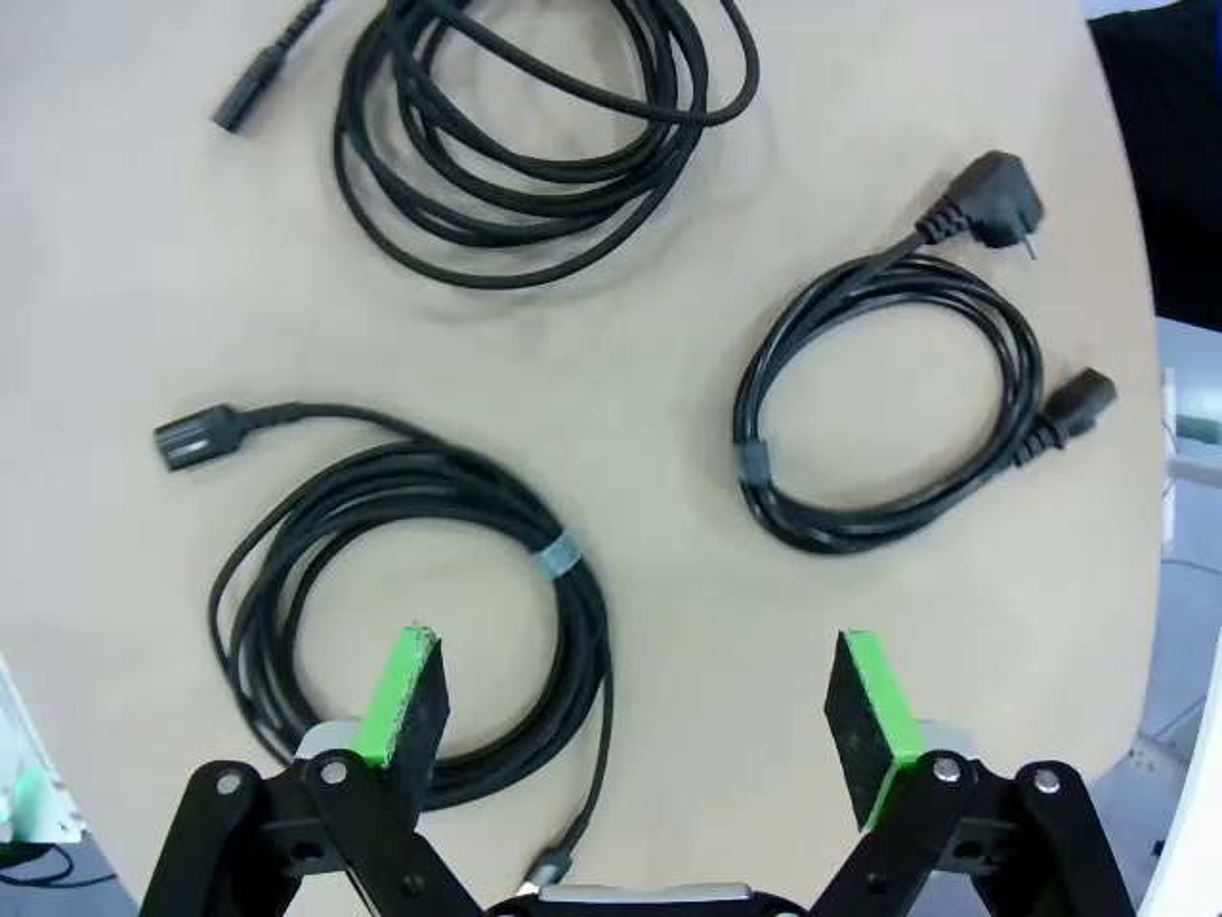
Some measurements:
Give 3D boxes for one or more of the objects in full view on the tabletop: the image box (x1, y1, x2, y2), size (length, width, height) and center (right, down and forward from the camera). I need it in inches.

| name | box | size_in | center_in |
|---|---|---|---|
| coiled black cable | [731, 203, 1115, 554] | [7.0, 4.7, 0.9] | [5.0, -1.1, 10.0] |

